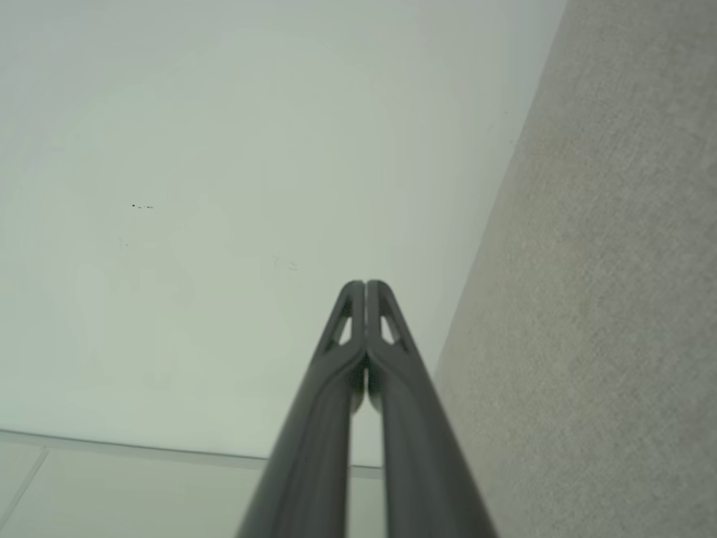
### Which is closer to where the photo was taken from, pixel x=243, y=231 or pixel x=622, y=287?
pixel x=622, y=287

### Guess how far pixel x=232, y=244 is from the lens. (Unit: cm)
around 67.6cm

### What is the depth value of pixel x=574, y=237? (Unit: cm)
around 24.1cm

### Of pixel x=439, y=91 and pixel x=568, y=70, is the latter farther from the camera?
nope

